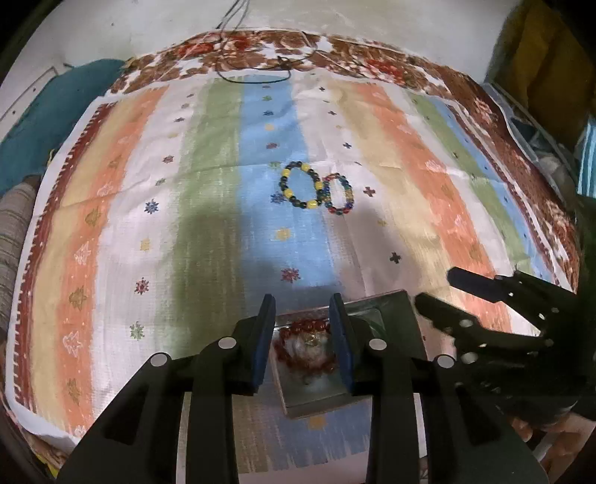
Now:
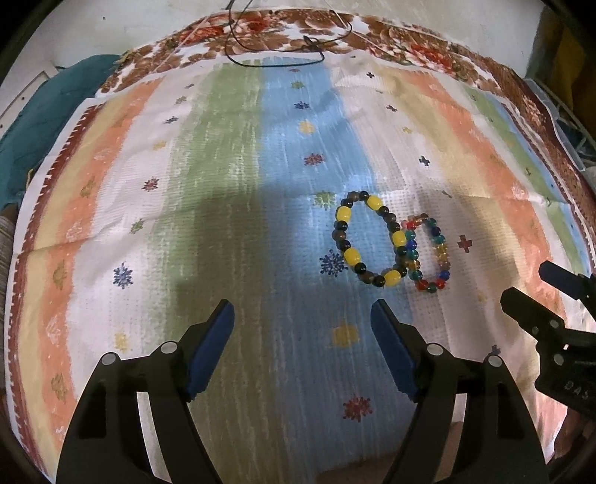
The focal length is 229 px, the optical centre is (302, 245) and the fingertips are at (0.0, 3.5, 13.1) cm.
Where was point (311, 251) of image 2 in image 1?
[266, 192]
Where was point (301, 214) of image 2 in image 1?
[261, 173]
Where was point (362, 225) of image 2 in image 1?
[296, 178]
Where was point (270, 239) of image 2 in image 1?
[243, 186]
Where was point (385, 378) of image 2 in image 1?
[308, 258]
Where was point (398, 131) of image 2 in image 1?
[332, 127]
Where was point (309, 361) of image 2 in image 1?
[261, 247]
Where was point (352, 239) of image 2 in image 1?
[290, 185]
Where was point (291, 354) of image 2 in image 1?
[251, 243]
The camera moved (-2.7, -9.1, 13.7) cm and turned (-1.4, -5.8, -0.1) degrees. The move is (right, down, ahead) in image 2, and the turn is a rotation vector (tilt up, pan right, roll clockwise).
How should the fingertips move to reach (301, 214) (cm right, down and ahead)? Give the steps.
Same point in image 1: (261, 173)
Lens distortion: too large to triangulate
Depth ≈ 19.8 cm
Right of the camera = (x - centre x) × depth / focal length = (301 - 302) × 19.8 / 229 = -0.1 cm
Down from the camera = (y - centre y) × depth / focal length = (214 - 245) × 19.8 / 229 = -2.7 cm
Offset = (right, down, depth) - fingertips = (-0.1, -2.7, 19.8) - (0.0, 3.5, 13.1) = (-0.1, -6.2, 6.7) cm
Between the fingers? no
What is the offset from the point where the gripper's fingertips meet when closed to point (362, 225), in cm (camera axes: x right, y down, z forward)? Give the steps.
Same point in image 1: (296, 178)
Lens distortion: small
Corrected for the turn = (296, 178) rotated by (1.4, 5.8, 0.1) degrees = (319, 172)
Disparity in y = 172 - 225 = -53 px
Pixels from centre = 172 - 245 = -73 px
Depth = (focal length × move down - pixels from centre × move ahead) / disparity = (229 × (-9.1) - (-73) × 13.7) / (-53) = (-2083.9 - (-1000.1)) / (-53) = -1083.8 / (-53) = 20.4 cm
Right of the camera ≈ 5.5 cm
Down from the camera ≈ -1.9 cm
Offset = (right, down, depth) - fingertips = (5.5, -1.9, 20.4) - (0.0, 3.5, 13.1) = (5.5, -5.4, 7.3) cm
Between the fingers? no
